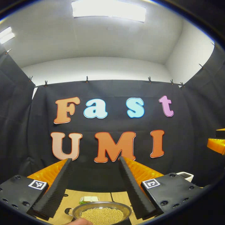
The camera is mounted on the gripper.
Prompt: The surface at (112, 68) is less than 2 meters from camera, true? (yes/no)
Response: yes

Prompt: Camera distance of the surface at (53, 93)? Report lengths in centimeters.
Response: around 60.3 centimeters

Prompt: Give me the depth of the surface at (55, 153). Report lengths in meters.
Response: around 0.516 meters

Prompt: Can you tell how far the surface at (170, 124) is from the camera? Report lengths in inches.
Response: around 24.9 inches

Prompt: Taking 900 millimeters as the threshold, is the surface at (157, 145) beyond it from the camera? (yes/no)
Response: no

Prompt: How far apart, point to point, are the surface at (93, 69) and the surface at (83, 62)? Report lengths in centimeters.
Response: around 21.1 centimeters

